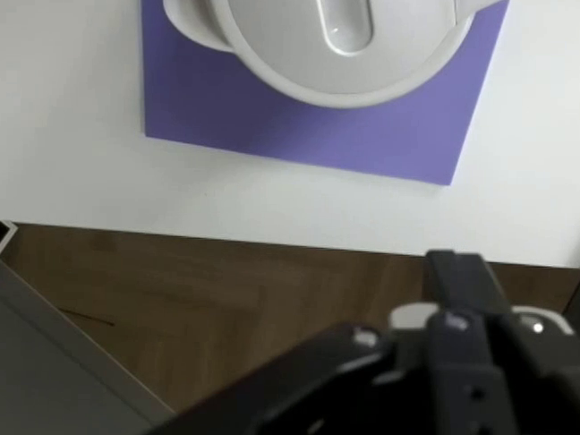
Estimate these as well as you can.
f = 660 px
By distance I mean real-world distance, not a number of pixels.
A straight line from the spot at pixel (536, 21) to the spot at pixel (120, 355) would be one thousand seven hundred one millimetres long.
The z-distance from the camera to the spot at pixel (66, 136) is five hundred seventy-two millimetres.
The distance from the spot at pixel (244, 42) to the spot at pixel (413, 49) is seventy-nine millimetres.
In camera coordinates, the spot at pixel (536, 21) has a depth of four hundred sixty-four millimetres.
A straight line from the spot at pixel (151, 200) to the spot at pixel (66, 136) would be eighty-nine millimetres long.
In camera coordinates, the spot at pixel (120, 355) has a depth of one thousand nine hundred thirty-four millimetres.
